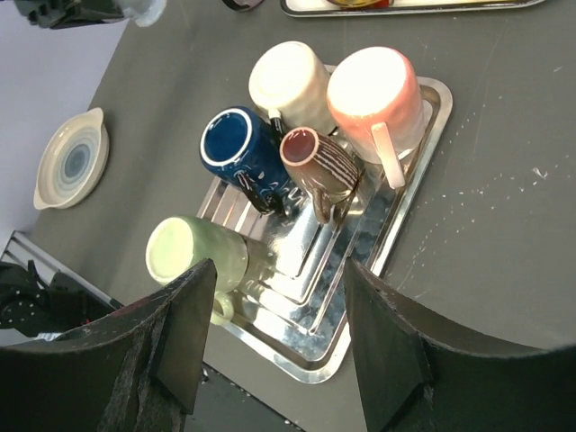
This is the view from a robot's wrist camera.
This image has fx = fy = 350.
Would the pale green mug at [183, 240] be cut away before the middle if you cropped the photo bit by bit from its right side?
a. no b. yes
=> a
Which would a vertical shutter slit moving right-to-left across the frame expose first, the pale green mug at [183, 240] or the pink mug at [376, 110]?
a. the pale green mug b. the pink mug
=> b
Which side of the pink mug at [376, 110] do I nudge, right or left, so it ends up farther from the middle of the image?
a. right b. left
=> b
